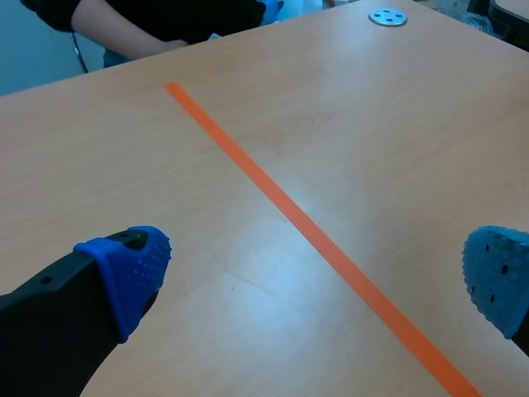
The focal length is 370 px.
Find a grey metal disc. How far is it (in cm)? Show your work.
Location: (385, 17)
Opposite edges: (369, 17), (406, 17)
Apparent size = 406 - 369 = 37 px
True size ≈ 7.5 cm
Distance from the camera = focal length * true size / apparent size = 370 * 7.5 / 37 = 75.0 cm
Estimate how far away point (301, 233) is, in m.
0.383
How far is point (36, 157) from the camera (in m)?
0.438
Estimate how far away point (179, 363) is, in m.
0.295
